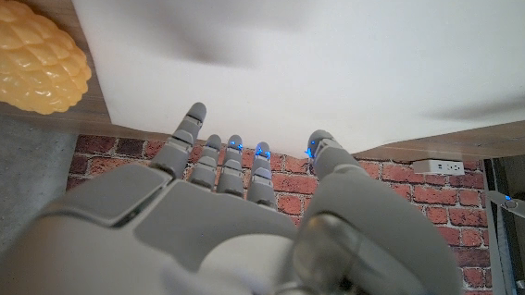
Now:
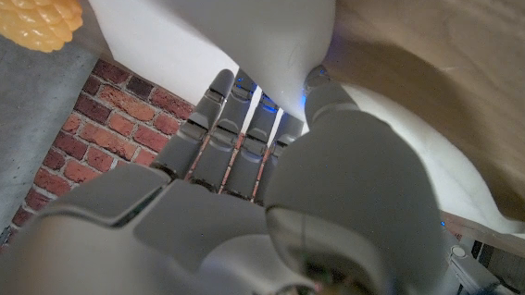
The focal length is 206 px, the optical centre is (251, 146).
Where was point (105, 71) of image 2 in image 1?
[89, 145]
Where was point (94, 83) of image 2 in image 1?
[81, 161]
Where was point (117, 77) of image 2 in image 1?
[103, 146]
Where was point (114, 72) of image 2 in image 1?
[99, 142]
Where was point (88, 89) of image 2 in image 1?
[76, 169]
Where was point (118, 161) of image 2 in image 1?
hidden
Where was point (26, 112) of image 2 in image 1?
[13, 220]
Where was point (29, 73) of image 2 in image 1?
[7, 176]
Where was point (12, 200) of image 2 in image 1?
out of view
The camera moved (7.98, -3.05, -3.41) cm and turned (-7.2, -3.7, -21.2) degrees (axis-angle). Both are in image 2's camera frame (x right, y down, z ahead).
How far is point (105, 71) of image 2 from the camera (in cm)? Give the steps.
Match in image 1: (89, 145)
Lens distortion: small, but non-square pixels can throw off triangulation
Estimated depth ≈ 73.9 cm
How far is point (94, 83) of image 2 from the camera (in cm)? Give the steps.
Match in image 1: (81, 161)
Lens distortion: small, but non-square pixels can throw off triangulation
Estimated depth ≈ 73.3 cm
